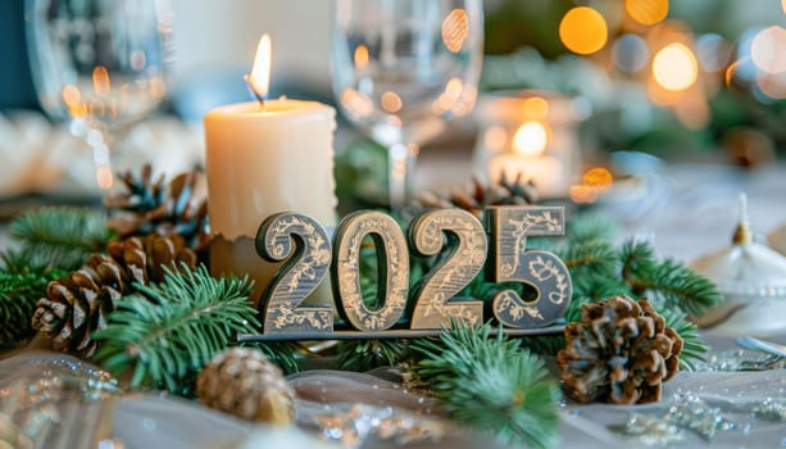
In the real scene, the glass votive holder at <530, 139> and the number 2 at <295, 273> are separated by 585 millimetres, point to point.
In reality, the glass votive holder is 81 millimetres wide.
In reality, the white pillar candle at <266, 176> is 66 millimetres wide.
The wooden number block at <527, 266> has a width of 36 millimetres.
